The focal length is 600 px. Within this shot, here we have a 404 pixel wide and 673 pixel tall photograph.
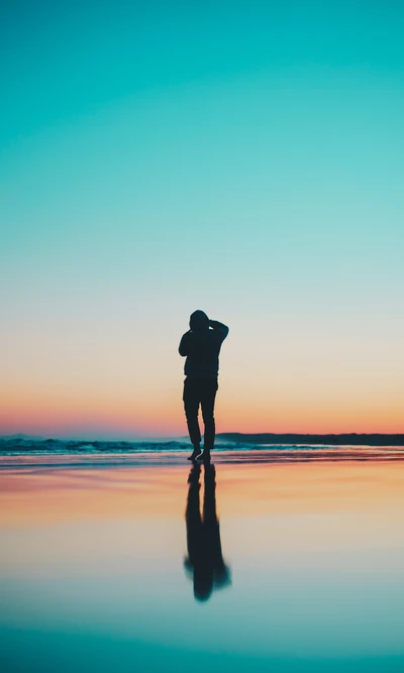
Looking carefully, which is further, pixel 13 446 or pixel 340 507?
pixel 13 446

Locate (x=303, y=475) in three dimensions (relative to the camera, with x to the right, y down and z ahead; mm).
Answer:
(904, 1241, 5387)

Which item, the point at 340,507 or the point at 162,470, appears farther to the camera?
the point at 162,470

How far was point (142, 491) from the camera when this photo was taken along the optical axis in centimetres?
395

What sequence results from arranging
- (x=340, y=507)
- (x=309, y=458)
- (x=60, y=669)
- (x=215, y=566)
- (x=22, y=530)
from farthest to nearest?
(x=309, y=458), (x=340, y=507), (x=22, y=530), (x=215, y=566), (x=60, y=669)

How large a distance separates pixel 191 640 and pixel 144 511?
190 centimetres

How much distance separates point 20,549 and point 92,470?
4.02 meters

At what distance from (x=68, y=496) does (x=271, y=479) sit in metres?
1.88

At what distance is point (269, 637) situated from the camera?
1.20m

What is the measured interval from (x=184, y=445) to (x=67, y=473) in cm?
1046

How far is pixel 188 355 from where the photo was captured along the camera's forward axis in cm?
826

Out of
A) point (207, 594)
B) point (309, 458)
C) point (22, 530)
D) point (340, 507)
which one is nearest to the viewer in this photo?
point (207, 594)

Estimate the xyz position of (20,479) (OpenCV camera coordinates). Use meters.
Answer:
(-1.47, 1.17, 4.91)

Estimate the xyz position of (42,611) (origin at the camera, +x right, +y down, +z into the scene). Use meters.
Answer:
(-0.36, 0.62, 1.36)

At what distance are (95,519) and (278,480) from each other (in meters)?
2.37

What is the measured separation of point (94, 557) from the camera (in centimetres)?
192

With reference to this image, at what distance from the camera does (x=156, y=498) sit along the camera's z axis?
3570mm

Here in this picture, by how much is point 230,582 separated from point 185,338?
6654 mm

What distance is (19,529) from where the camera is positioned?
250cm

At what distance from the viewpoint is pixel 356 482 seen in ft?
15.2

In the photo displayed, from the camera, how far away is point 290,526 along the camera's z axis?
8.39 ft

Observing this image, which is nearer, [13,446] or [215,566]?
[215,566]

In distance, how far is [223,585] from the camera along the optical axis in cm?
157
